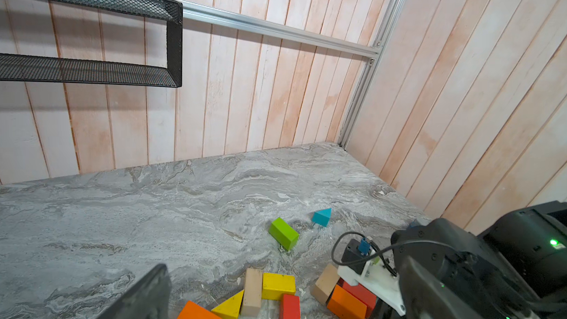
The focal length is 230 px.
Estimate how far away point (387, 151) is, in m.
0.898
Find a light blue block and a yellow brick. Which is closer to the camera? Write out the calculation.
Light blue block: at (322, 216), depth: about 55.8 cm
Yellow brick: at (278, 283), depth: about 39.3 cm
Depths: 39.3 < 55.8
Closer to the camera: yellow brick
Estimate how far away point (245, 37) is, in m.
0.612
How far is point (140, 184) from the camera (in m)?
0.538
